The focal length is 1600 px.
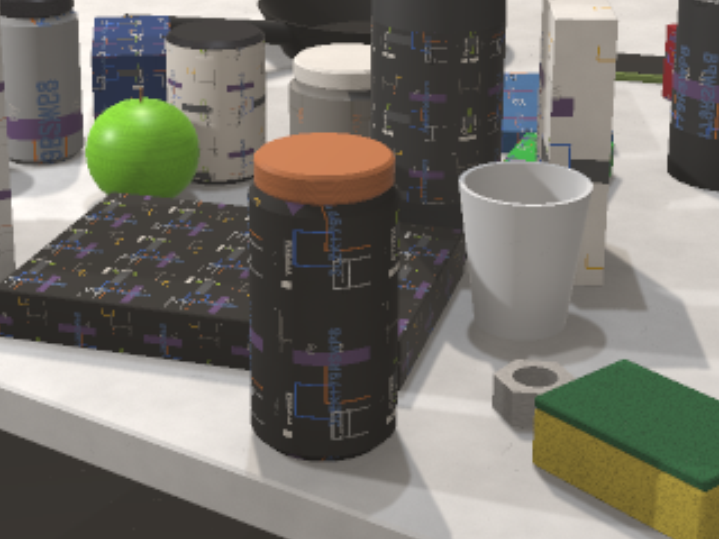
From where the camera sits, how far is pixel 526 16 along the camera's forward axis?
5.493 ft

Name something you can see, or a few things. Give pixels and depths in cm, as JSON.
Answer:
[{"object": "can", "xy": [221, 93], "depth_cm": 115.4}]

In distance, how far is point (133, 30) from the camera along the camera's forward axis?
1.293 meters

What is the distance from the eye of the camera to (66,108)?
1212mm

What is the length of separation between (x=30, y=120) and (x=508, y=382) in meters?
0.512

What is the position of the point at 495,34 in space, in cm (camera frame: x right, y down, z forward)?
(8.7, -15.0, 101.1)

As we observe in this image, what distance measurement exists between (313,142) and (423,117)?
23.0 cm

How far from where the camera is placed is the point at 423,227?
3.365 ft

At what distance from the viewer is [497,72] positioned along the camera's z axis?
1.025 meters

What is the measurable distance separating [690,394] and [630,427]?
5.0 centimetres

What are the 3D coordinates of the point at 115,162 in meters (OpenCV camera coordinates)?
(-0.169, -0.074, 1.103)

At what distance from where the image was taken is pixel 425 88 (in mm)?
1008

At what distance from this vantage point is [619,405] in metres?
0.790

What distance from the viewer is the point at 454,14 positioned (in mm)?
989
